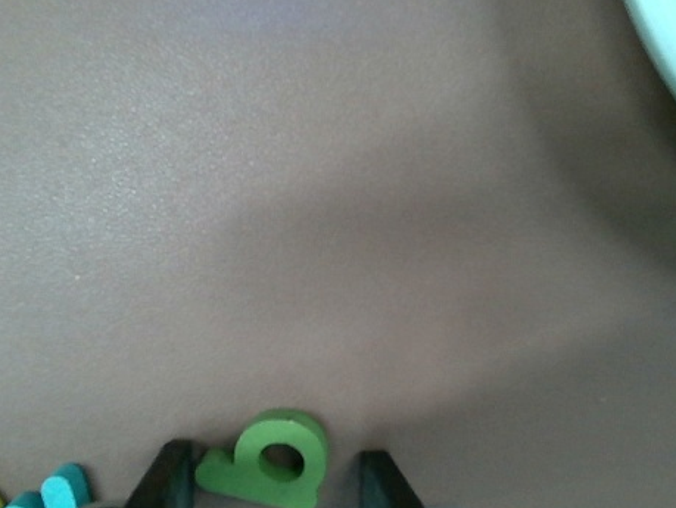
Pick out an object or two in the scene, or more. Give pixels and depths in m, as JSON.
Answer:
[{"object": "green letter", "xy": [273, 458], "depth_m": 0.151}]

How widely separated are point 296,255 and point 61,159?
6.5cm

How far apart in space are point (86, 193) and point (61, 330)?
37mm

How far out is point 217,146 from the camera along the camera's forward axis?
0.465 feet

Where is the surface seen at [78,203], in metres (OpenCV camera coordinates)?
(-0.067, -0.013, 0.145)

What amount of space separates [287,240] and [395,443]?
6.1cm

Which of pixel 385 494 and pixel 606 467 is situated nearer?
pixel 385 494

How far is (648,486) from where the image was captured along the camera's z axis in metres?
0.149

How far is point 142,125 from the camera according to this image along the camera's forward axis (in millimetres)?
142

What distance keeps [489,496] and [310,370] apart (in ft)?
0.193

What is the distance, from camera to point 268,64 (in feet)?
0.456

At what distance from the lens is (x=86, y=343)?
0.149 m

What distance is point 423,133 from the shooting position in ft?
0.458

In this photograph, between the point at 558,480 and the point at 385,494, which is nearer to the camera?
the point at 385,494

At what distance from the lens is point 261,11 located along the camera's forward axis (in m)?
0.138

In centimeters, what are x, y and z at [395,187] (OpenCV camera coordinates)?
(1.4, -1.6, 14.1)

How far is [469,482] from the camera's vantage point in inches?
5.91
